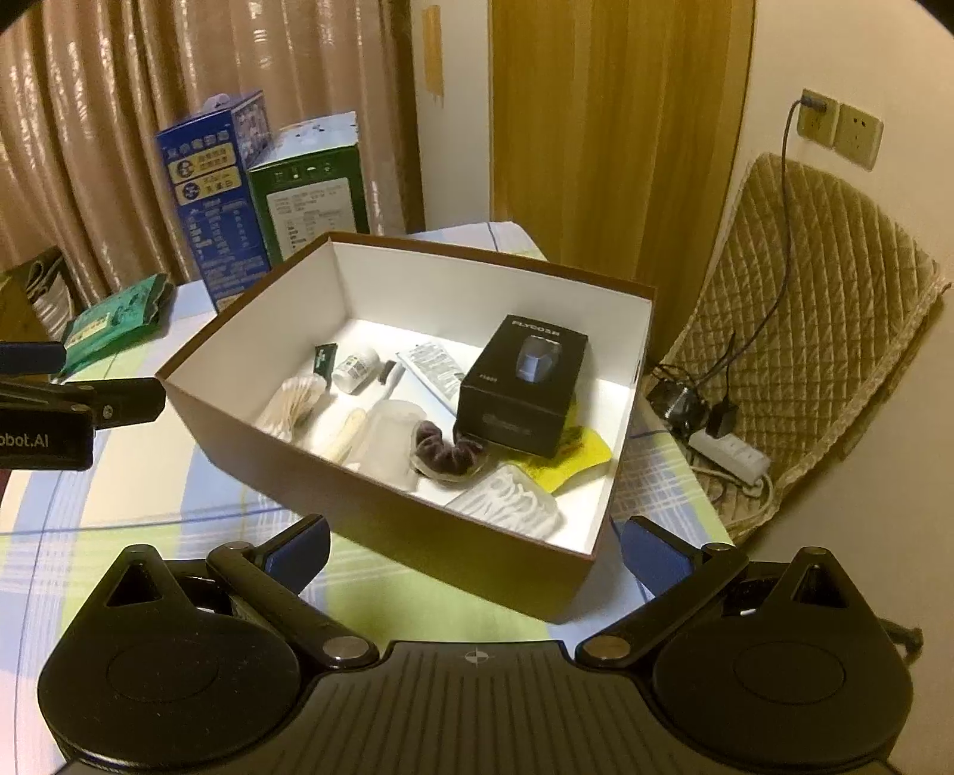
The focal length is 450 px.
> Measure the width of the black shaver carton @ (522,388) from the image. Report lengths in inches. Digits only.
3.2
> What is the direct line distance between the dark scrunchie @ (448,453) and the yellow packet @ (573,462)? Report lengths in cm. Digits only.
9.7
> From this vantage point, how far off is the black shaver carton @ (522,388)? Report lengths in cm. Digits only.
32.0
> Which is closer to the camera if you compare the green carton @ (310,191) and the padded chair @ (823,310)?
green carton
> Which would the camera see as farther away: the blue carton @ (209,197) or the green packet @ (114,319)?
green packet
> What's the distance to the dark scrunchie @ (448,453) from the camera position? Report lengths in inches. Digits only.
13.2
